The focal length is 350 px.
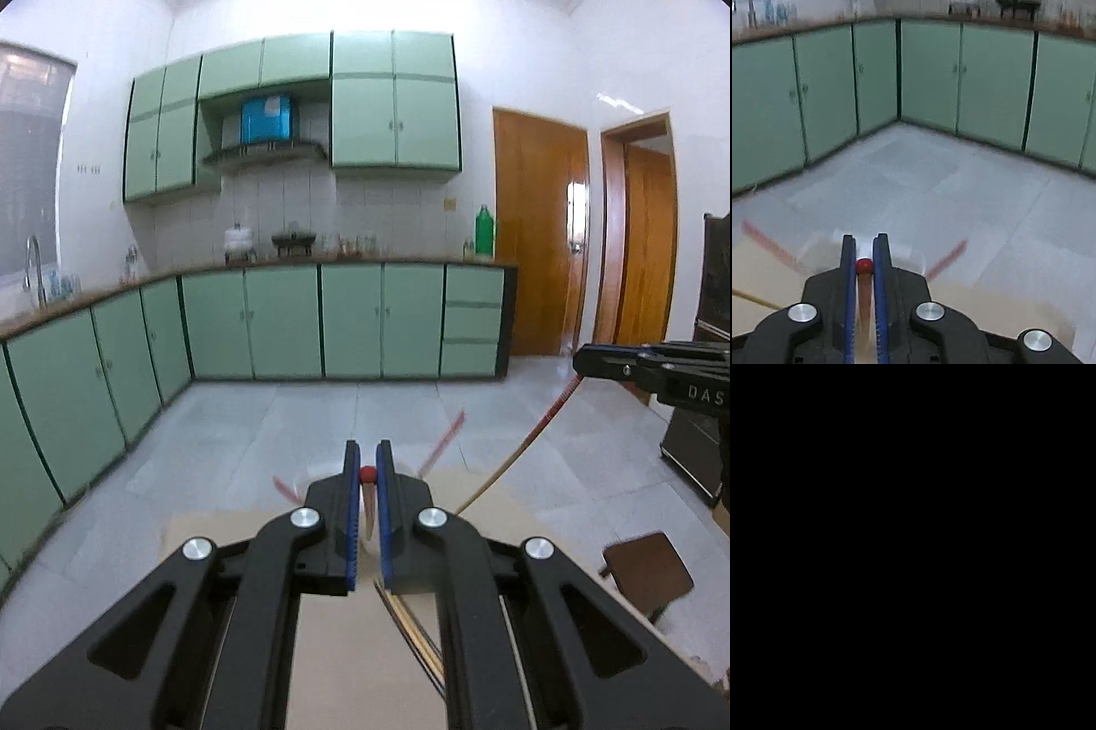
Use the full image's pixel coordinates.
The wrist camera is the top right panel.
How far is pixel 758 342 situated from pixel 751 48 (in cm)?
159.4

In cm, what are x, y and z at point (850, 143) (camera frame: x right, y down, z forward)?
(-40.7, -24.7, 220.5)

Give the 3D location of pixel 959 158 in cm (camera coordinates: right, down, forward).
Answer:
(27.5, -13.5, 206.1)

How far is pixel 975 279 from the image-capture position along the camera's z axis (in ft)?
4.047

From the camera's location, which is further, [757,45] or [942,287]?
[757,45]

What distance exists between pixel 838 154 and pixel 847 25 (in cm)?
77.5

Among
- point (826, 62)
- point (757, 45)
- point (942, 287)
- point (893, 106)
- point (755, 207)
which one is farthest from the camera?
point (893, 106)

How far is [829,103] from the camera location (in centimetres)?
186.5

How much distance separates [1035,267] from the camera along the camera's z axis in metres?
1.282

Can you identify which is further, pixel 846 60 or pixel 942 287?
pixel 846 60

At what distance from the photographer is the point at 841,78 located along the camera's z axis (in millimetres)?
1894

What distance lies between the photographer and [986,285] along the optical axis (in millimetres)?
1210

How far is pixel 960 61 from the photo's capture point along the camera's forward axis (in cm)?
204.1

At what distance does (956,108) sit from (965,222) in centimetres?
94.6

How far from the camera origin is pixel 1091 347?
0.941m

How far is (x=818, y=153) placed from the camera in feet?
6.268

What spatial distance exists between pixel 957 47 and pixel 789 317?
213.4cm

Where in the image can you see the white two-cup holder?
[903, 254]
